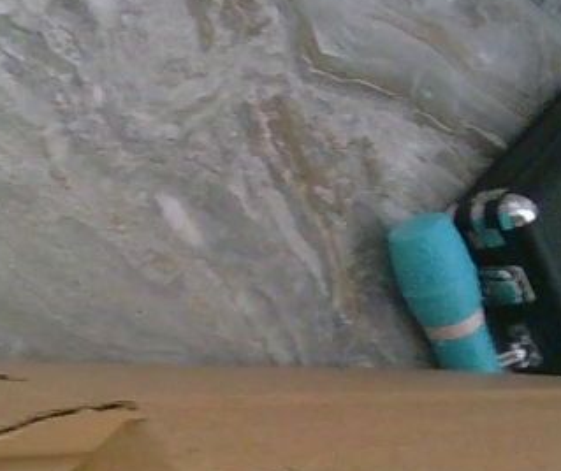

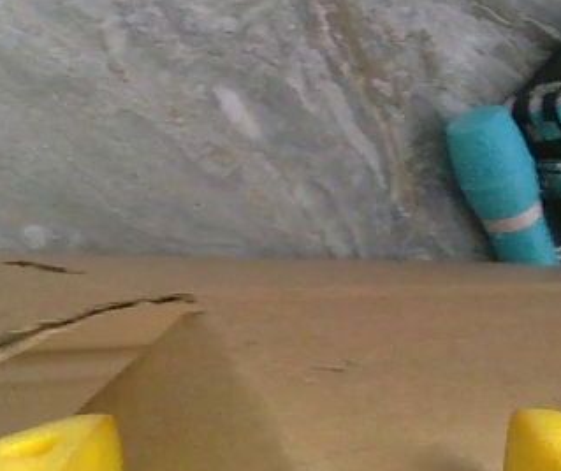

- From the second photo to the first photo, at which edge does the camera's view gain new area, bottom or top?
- top
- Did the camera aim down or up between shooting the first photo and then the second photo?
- down
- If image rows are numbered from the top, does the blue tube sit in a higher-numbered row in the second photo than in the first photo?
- no
